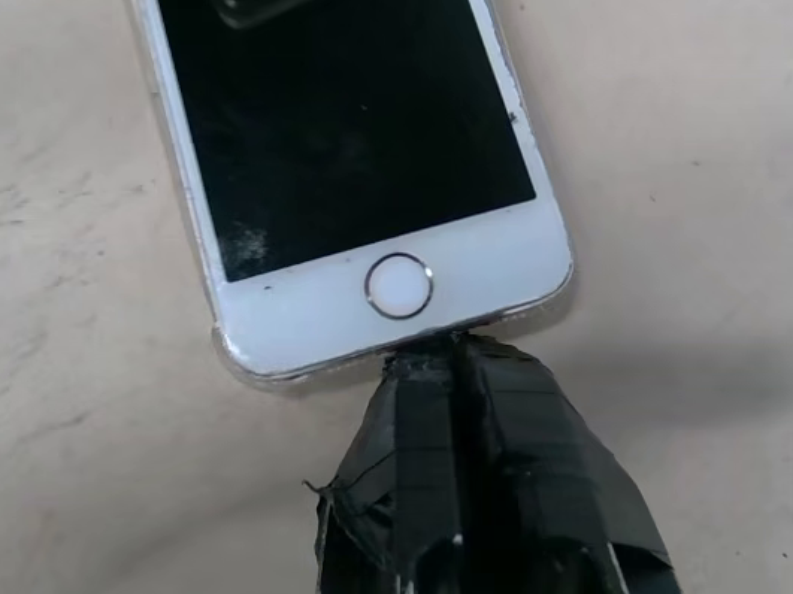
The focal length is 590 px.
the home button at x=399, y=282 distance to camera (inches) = 3.7
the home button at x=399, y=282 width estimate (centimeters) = 1.0
